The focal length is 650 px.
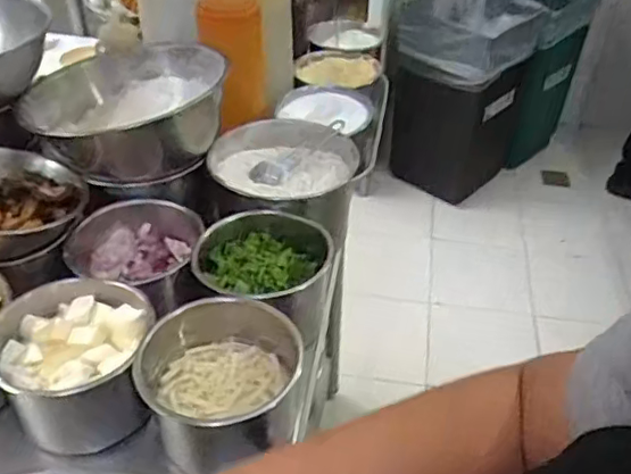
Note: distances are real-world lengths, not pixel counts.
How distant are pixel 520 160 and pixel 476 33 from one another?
0.833 meters

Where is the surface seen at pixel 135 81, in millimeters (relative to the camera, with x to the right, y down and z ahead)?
(-198, -172, 729)

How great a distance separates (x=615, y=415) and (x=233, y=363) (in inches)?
13.45

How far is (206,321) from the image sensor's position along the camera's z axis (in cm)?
53.7

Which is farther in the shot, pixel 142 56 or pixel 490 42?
pixel 490 42

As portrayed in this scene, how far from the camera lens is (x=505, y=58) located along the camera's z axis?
197.7 cm

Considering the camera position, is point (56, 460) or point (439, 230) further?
point (439, 230)

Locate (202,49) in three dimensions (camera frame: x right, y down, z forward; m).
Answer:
(-0.116, -0.194, 0.679)

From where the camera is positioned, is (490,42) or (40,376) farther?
(490,42)

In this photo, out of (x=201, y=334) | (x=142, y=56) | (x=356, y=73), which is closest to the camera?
(x=201, y=334)

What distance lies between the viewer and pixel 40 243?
1.886 feet

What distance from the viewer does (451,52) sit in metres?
1.862

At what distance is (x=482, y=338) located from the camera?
1835mm

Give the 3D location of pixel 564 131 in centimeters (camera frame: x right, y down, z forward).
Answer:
(103.3, -43.9, 263.3)

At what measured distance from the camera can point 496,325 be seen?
1837mm

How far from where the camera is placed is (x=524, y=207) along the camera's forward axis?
7.669 ft

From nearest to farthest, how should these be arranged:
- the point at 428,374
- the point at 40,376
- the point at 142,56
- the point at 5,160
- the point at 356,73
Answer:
1. the point at 40,376
2. the point at 5,160
3. the point at 142,56
4. the point at 356,73
5. the point at 428,374

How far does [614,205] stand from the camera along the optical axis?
2.164 m

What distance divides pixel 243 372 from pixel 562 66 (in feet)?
6.986

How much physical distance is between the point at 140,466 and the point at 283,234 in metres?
0.238

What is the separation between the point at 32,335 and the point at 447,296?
158.6 centimetres

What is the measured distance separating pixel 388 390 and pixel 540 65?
4.155 feet

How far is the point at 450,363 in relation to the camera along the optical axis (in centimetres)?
181.1
